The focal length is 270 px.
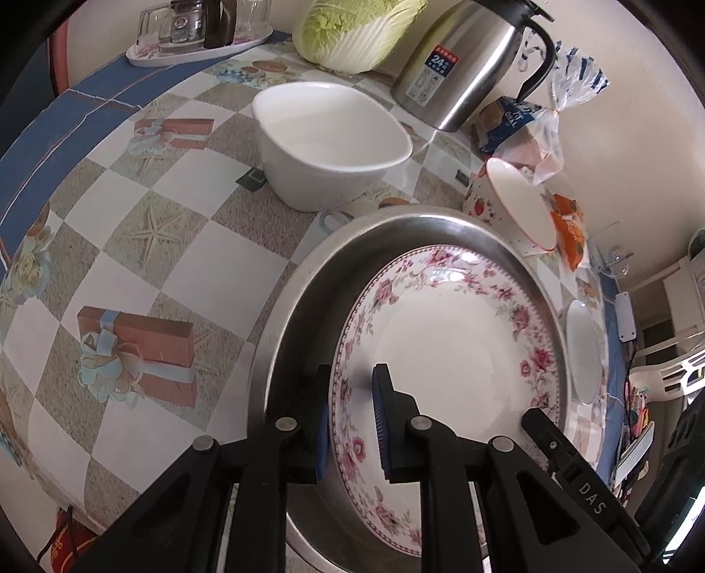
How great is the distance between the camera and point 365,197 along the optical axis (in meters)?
0.22

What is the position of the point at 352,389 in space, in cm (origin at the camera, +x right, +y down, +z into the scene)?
(0.0, 4.0, 12.0)

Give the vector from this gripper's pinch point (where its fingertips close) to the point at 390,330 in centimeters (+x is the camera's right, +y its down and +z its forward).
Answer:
(2.1, -2.0, 1.0)

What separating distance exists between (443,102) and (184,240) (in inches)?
14.16

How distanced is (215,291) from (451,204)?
0.788 ft

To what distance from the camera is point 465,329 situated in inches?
6.26

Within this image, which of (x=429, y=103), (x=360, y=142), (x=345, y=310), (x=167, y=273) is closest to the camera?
(x=345, y=310)

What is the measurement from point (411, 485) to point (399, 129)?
0.777 feet

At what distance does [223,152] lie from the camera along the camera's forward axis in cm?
18.5

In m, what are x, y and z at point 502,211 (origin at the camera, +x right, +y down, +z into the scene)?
(0.130, -0.079, 0.198)

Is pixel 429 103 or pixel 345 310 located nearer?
pixel 345 310

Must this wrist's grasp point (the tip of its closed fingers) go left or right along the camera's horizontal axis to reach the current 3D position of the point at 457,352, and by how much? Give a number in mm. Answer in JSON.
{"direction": "right", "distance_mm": 64}

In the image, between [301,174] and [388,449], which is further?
[301,174]

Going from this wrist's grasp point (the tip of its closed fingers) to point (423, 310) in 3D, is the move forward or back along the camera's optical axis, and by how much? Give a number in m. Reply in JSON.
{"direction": "forward", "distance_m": 0.021}

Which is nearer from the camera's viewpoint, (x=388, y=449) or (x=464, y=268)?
(x=388, y=449)

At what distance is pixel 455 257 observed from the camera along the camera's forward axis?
0.15 meters

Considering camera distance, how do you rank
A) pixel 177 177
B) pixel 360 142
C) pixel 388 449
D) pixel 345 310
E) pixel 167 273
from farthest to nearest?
1. pixel 360 142
2. pixel 177 177
3. pixel 167 273
4. pixel 345 310
5. pixel 388 449

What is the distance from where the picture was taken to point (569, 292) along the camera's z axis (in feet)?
1.04

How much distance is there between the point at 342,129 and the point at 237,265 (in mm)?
148

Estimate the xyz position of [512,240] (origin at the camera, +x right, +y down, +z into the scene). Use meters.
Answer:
(0.146, -0.056, 0.209)

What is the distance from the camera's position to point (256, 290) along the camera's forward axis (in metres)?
0.16

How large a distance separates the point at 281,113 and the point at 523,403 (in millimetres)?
285

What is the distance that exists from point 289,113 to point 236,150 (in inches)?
2.21

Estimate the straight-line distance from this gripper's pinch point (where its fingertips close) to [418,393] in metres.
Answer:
0.04

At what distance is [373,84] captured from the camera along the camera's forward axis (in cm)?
31.5

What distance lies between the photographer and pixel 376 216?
0.13m

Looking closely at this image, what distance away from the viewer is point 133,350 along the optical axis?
121 mm
